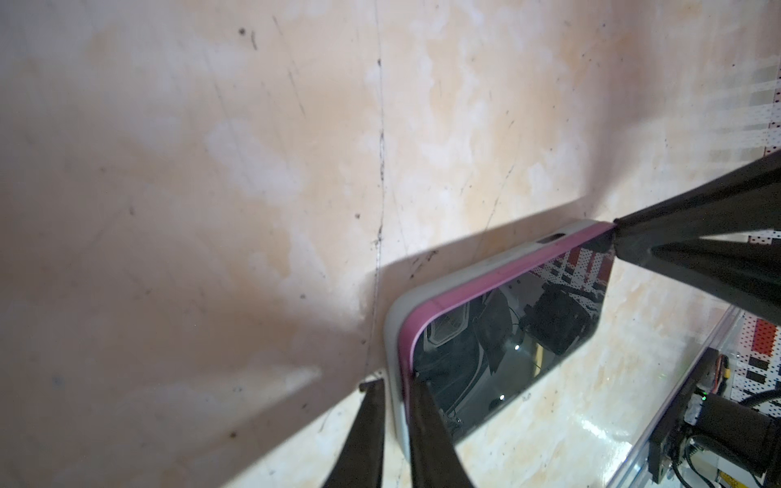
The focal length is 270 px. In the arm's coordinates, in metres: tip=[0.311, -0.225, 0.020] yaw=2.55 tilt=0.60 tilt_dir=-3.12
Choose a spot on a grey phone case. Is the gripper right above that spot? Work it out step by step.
Grey phone case: pixel (395, 338)
Spot straight below the gripper: (389, 393)
Gap right in the image ≈ 0.002 m
Gap up in the image ≈ 0.019 m
Image right, in the arm's axes = (cos(yaw), sin(yaw)) = (cos(2.55), sin(2.55)) = (-0.830, 0.558)
Image up, in the arm's axes = (-sin(yaw), cos(yaw)) = (-0.558, -0.830)
Move = gap right × image right + gap up × image up = 0.002 × (-0.830, 0.558) + 0.019 × (-0.558, -0.830) = (-0.012, -0.015) m
Target = tip + move = (0.311, -0.225) + (-0.012, -0.015) = (0.299, -0.240) m
Distance to move = √((-0.012)² + (-0.015)²) = 0.019 m
Lined up (within 0.02 m)? 0.019 < 0.02, so yes
